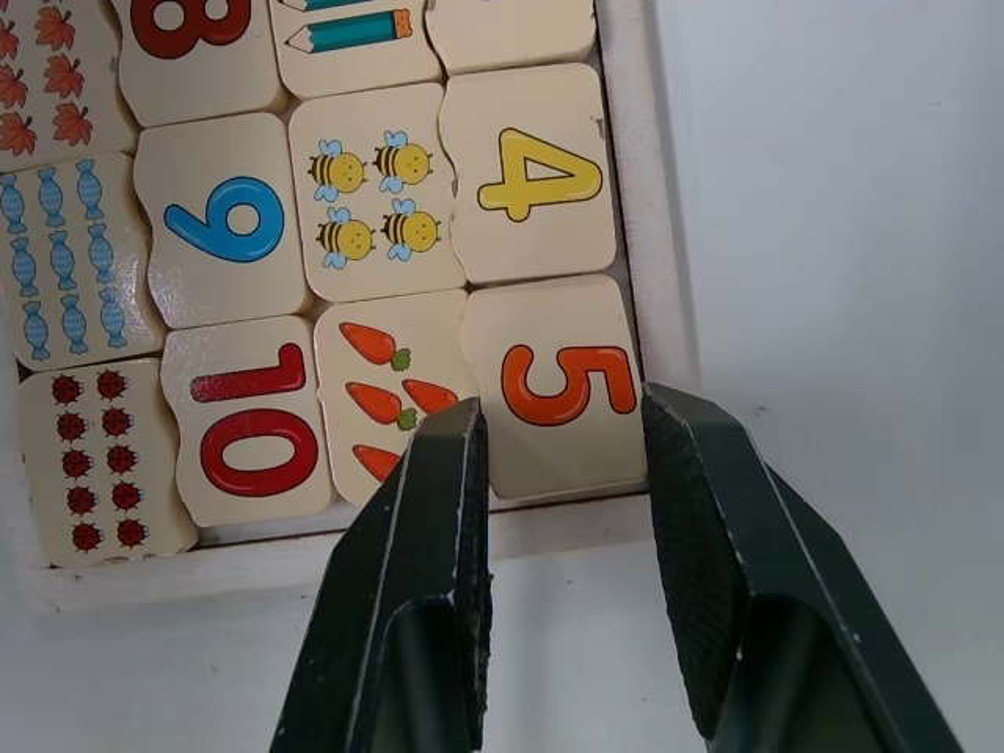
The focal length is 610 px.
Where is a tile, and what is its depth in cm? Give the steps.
Location: (524, 132)
Opposite edges: (518, 71), (538, 277)
Apparent span = √((538 − 518)² + (277 − 71)²) = 207 px
True span ≈ 3.7 cm
Depth = focal length × true span ÷ apparent span = 610 × 3.7 ÷ 207 = 10.9 cm
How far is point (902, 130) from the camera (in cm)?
11.3
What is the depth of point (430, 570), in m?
0.063
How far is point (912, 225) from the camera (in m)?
0.114
